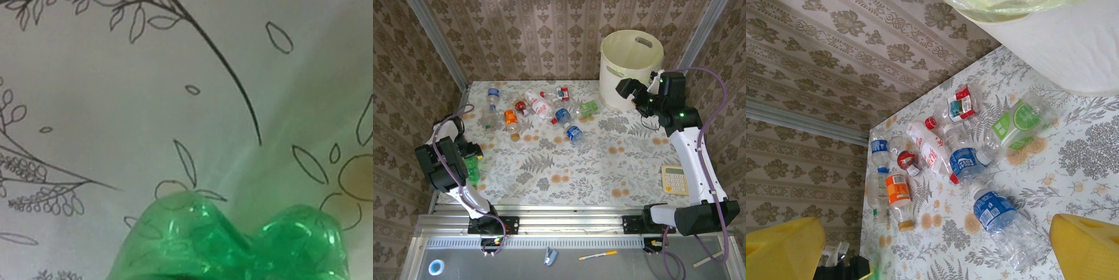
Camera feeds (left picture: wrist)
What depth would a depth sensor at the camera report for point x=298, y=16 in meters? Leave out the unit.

0.095

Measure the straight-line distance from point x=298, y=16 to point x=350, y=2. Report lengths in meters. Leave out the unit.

0.009

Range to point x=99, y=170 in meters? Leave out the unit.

0.116

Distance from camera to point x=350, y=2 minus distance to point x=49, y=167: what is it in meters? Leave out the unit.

-0.025

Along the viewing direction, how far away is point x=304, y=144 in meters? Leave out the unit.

0.105

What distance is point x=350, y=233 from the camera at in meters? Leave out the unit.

0.112

